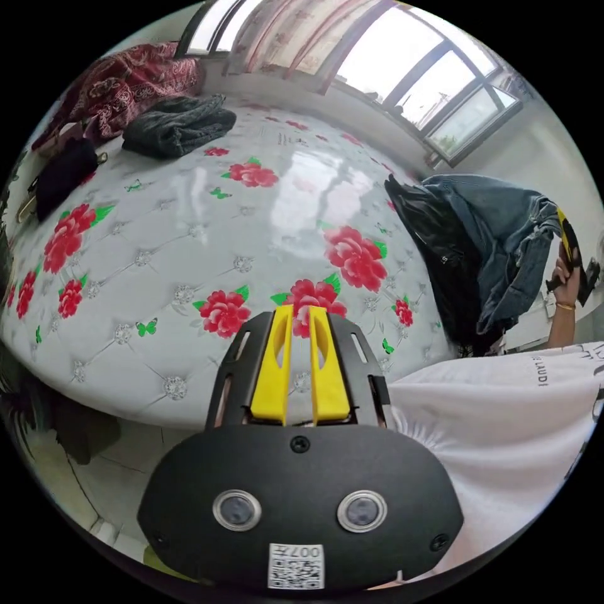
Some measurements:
Estimate the distance between the camera and the spot at pixel x=378, y=336.
A: 47.0 centimetres
B: 25.9 centimetres
Answer: A
Compute the depth of the spot at pixel x=214, y=306 in camera coordinates.
A: 33.4 centimetres
B: 15.1 centimetres
C: 22.5 centimetres
Answer: A
What distance is the spot at pixel x=218, y=262 from the camera at?
A: 7.6 centimetres
B: 36.6 centimetres
C: 16.7 centimetres
Answer: B
How far apart are the spot at pixel x=171, y=226 and the spot at pixel x=336, y=211 in real space, point to point?
A: 31.0 centimetres
B: 52.5 centimetres
Answer: B
